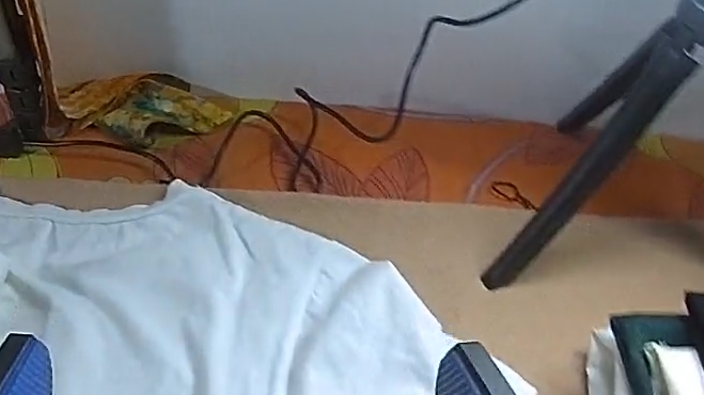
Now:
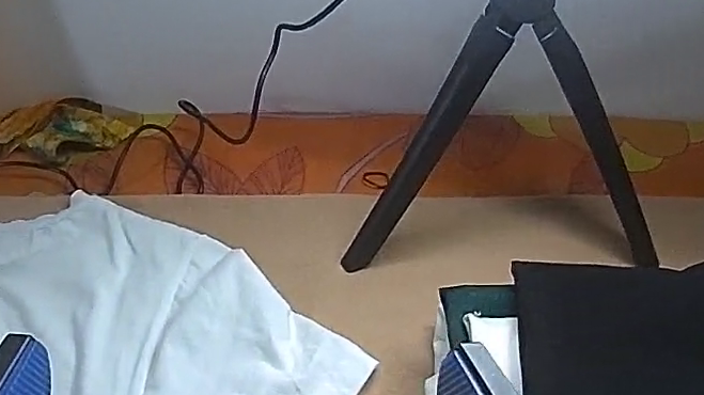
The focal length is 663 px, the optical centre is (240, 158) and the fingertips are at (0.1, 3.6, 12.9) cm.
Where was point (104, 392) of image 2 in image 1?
out of view
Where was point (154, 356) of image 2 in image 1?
[291, 378]
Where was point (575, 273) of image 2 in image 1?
out of view
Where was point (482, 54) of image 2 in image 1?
[666, 75]
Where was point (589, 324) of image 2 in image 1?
out of view
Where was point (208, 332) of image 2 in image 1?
[356, 354]
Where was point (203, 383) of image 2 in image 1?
out of view
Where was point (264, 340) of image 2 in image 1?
[419, 364]
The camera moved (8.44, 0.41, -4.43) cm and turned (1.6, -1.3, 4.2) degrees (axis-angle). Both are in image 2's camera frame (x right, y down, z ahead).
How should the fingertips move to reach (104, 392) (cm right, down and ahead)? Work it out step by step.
Match in image 1: out of view, so can't triangulate
Depth ≈ 31.7 cm
Right of the camera ≈ -6.9 cm
Down from the camera ≈ 11.9 cm
From the fingertips = (right, down, depth) − fingertips = (-6.9, 11.9, 31.7) − (0.1, 3.6, 12.9) = (-7.0, 8.3, 18.8) cm
Between the fingers? no
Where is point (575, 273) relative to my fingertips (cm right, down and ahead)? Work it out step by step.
Match in image 1: out of view, so can't triangulate
Depth ≈ 25.6 cm
Right of the camera ≈ 14.4 cm
Down from the camera ≈ 5.0 cm
From the fingertips = (right, down, depth) − fingertips = (14.4, 5.0, 25.6) − (0.1, 3.6, 12.9) = (14.3, 1.4, 12.7) cm
Between the fingers? no
